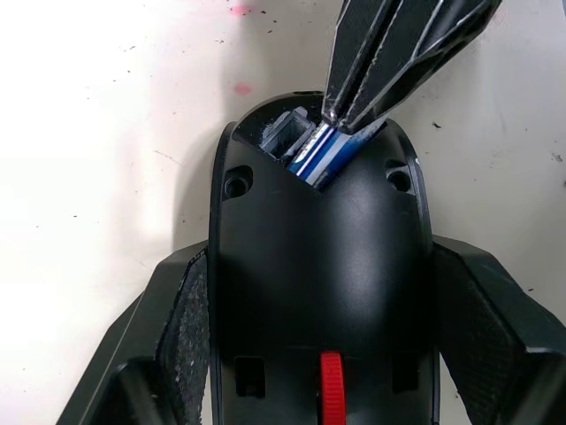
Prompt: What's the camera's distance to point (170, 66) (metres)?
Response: approximately 0.124 m

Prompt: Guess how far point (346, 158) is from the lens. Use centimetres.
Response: approximately 9.3 cm

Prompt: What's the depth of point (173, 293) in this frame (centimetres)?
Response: approximately 6.6 cm

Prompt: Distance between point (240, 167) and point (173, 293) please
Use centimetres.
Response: approximately 3.5 cm

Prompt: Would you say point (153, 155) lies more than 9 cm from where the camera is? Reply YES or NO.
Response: YES

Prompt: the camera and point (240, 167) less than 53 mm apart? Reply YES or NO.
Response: NO

